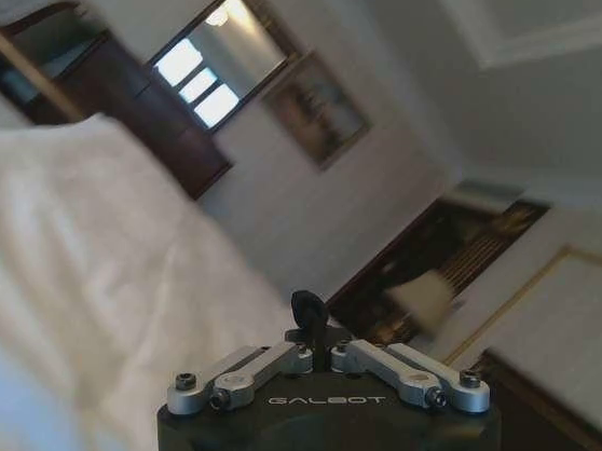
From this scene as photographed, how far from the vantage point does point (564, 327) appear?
2.201 m

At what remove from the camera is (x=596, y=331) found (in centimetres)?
208.2

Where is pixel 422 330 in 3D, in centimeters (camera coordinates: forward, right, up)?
(269.5, 77.1, -67.0)

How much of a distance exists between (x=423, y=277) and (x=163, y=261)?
2.355m

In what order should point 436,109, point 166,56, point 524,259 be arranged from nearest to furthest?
point 524,259 → point 166,56 → point 436,109

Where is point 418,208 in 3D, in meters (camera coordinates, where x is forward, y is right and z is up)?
(4.030, 1.100, 0.154)

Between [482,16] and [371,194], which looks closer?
[482,16]

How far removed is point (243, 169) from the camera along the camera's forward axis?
3518 millimetres

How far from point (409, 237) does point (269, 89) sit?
180.4cm

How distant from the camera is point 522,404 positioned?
6.569 ft

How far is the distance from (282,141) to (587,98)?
2093 millimetres

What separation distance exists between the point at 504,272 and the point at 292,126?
194.7 cm

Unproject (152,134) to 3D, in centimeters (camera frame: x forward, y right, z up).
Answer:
(283.6, -99.2, 60.9)

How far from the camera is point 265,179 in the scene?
3.586 m

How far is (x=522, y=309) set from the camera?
8.084 ft

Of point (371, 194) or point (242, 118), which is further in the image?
point (371, 194)

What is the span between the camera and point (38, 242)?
0.381 meters

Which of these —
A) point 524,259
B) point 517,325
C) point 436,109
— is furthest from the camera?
point 436,109

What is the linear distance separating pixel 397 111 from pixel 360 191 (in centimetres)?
76.2

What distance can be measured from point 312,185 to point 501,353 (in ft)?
6.553

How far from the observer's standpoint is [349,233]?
388.9 cm

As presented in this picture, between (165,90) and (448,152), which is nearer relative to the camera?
(165,90)

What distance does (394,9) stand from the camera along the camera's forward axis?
3.116 meters
